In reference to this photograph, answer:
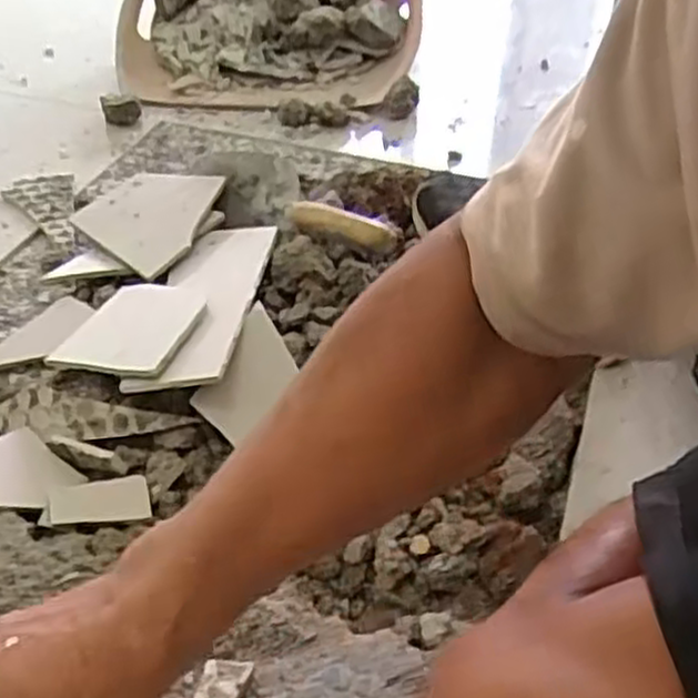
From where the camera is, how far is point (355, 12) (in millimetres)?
1218

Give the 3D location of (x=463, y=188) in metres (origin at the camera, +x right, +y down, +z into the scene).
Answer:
(0.122, -0.174, 0.940)

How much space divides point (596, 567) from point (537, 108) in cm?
87.2

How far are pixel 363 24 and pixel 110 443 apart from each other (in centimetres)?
76.3

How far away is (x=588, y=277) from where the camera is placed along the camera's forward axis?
33.4 cm

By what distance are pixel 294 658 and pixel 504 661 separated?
19.4 centimetres

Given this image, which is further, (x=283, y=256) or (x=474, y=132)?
(x=474, y=132)

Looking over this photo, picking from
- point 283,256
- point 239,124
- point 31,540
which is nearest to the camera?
point 31,540

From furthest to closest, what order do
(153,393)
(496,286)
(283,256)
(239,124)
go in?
(239,124) → (283,256) → (153,393) → (496,286)

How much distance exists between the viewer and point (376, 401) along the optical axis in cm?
39.7

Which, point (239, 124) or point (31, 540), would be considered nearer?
point (31, 540)

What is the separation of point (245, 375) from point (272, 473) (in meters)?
0.326

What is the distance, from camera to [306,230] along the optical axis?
812 millimetres

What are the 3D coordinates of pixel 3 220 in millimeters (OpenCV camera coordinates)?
(-380, -142, 935)

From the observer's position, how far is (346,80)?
1.212m

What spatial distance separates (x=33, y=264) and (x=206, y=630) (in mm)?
605

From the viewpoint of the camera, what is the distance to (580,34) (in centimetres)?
133.9

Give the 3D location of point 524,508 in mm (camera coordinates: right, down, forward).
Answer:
(136, 124, 698)

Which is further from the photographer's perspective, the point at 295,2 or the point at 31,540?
the point at 295,2

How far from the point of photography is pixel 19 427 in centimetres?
72.0

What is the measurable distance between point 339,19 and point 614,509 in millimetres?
895

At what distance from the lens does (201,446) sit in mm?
709

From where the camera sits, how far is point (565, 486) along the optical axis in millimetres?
725
